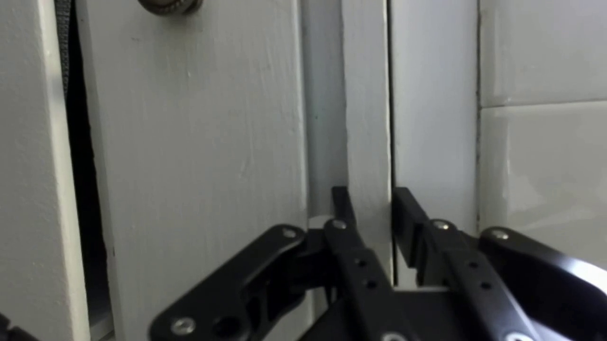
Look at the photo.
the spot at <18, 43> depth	7 inches
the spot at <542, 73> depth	6 inches
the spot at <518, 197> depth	6 inches
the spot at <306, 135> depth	7 inches
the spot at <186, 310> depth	3 inches
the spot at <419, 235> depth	5 inches
